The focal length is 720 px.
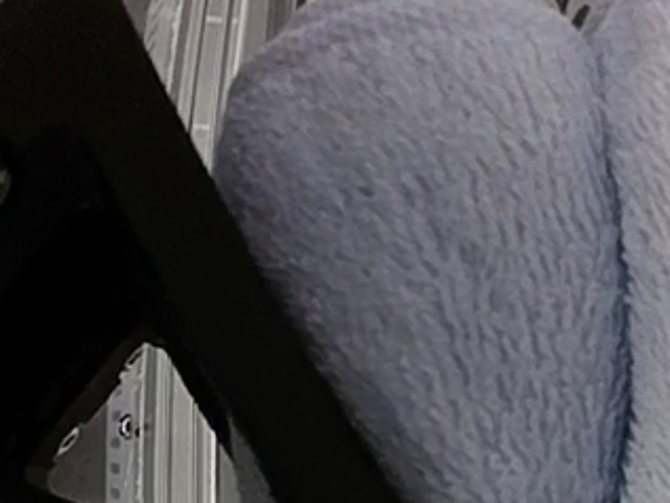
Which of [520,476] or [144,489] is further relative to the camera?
[144,489]

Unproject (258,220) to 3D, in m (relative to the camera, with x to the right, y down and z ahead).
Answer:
(-0.008, -0.003, 0.078)

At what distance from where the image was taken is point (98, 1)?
0.212 ft

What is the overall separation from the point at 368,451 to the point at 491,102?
0.039 m

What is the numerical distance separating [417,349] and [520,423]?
1.3 cm

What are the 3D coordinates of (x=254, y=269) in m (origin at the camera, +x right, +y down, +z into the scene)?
(-0.008, 0.002, 0.068)

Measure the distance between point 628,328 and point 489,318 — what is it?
0.017m

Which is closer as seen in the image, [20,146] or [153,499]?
[20,146]

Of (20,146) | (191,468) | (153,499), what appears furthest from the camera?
(153,499)

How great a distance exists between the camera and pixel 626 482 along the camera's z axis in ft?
0.236

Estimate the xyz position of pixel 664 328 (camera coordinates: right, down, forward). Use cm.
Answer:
(3.5, 0.8, 7.1)

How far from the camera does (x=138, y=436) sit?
26.0 cm

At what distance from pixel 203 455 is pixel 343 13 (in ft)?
0.548

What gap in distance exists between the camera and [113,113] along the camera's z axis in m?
0.065

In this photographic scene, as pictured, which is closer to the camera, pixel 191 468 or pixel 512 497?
pixel 512 497

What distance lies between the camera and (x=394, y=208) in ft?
0.244

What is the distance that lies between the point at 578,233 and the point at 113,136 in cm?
4.8

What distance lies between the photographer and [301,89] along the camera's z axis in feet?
0.258

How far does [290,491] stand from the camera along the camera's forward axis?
0.065 metres

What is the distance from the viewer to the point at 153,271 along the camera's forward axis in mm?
65

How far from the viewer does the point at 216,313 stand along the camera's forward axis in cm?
6.6

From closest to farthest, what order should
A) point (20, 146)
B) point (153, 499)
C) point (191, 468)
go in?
1. point (20, 146)
2. point (191, 468)
3. point (153, 499)

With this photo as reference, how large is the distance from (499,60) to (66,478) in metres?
0.382
